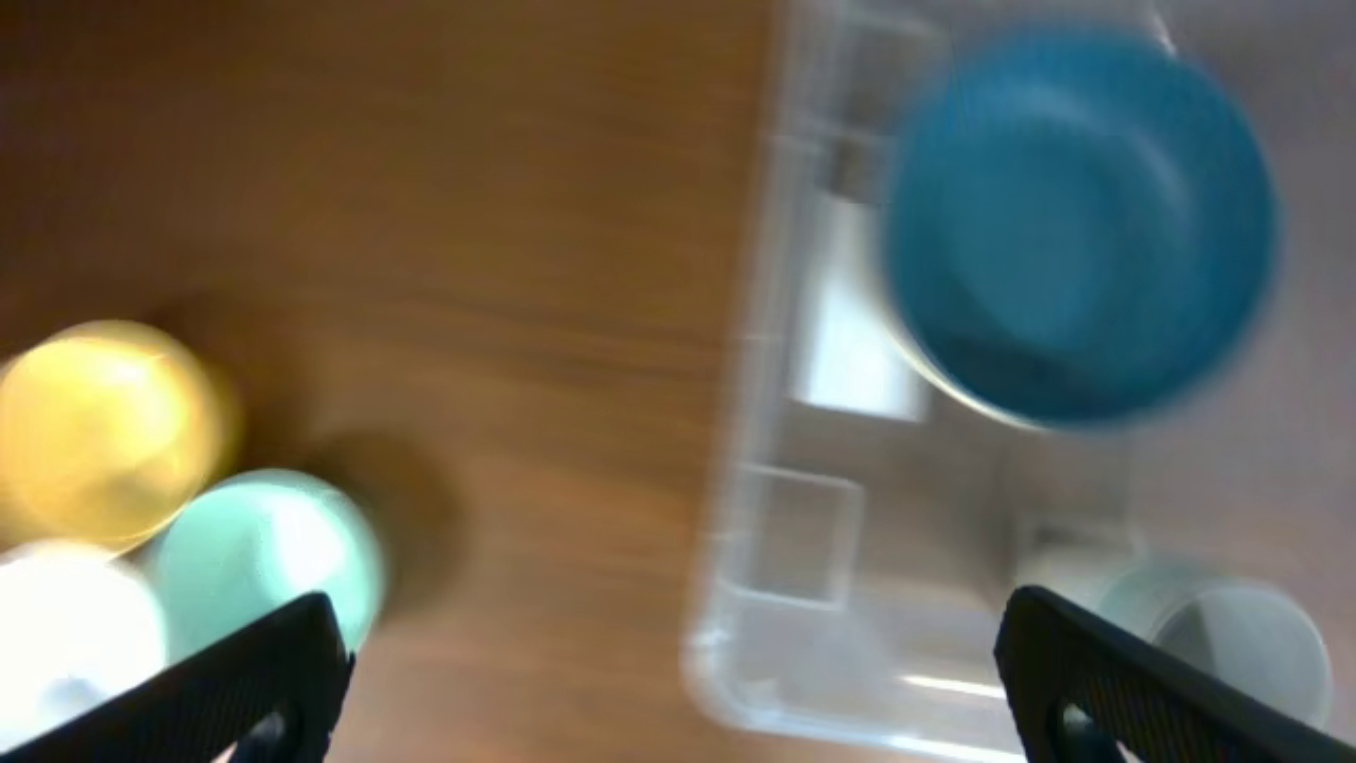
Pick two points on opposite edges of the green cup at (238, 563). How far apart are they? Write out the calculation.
Physical span: about 12.5 cm
Edges: (148, 569), (381, 555)
Span in the image = sqrt((381 - 148)^2 + (569 - 555)^2) = 233 px
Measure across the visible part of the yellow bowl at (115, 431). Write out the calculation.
Physical span: about 13.3 cm
Edges: (116, 321), (116, 549)
Span in the image = 549 - 321 = 228 px
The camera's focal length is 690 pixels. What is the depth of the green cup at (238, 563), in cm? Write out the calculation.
Depth = focal length * physical span / span in the image = 690 * 12.5 / 233 = 37.0 cm
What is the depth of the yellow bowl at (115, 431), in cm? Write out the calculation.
Depth = focal length * physical span / span in the image = 690 * 13.3 / 228 = 40.2 cm
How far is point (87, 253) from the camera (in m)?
0.40
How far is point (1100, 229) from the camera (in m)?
0.36
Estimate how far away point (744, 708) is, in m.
0.40
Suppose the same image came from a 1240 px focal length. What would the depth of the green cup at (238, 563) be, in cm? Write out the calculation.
Depth = focal length * physical span / span in the image = 1240 * 12.5 / 233 = 66.5 cm
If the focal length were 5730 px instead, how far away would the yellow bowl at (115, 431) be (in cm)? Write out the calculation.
Depth = focal length * physical span / span in the image = 5730 * 13.3 / 228 = 334.2 cm
